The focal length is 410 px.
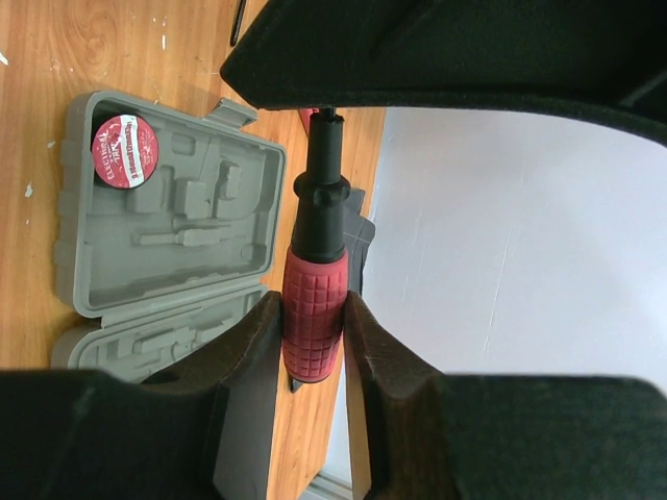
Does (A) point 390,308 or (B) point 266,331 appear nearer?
(B) point 266,331

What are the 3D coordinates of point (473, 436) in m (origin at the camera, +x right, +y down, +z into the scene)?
(0.011, 0.014, 0.030)

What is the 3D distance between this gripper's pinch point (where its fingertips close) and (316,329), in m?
0.019

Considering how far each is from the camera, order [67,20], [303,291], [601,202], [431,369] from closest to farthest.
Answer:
[431,369], [303,291], [67,20], [601,202]

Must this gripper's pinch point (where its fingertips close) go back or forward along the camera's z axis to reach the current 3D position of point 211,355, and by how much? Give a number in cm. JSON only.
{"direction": "back", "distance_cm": 6.2}

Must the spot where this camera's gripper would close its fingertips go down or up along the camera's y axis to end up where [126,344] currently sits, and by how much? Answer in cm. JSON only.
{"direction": "down", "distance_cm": 4.3}

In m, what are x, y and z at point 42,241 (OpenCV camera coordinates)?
(-0.151, -0.003, 0.211)

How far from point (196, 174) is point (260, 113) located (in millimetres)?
106

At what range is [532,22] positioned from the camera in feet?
0.254

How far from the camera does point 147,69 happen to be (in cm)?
24.9

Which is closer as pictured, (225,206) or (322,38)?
(322,38)

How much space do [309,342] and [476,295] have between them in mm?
595

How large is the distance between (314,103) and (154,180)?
0.187 m

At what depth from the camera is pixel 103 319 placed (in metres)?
0.229

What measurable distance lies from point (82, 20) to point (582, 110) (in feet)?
0.780

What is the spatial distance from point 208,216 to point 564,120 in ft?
1.842

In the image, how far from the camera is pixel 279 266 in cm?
45.9

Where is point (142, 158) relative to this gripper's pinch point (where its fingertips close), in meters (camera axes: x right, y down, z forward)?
(-0.104, -0.071, 0.086)

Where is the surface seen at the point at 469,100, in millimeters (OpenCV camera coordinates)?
(30, -31, 86)

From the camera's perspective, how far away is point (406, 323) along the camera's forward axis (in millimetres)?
721

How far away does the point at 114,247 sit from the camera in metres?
0.245

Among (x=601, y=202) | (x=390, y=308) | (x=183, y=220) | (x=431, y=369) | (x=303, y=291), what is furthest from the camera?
(x=390, y=308)

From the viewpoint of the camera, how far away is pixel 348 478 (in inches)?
30.84

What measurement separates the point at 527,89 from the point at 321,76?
44mm

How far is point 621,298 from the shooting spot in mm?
590

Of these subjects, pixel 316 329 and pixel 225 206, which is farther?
pixel 225 206

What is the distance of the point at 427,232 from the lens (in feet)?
2.291
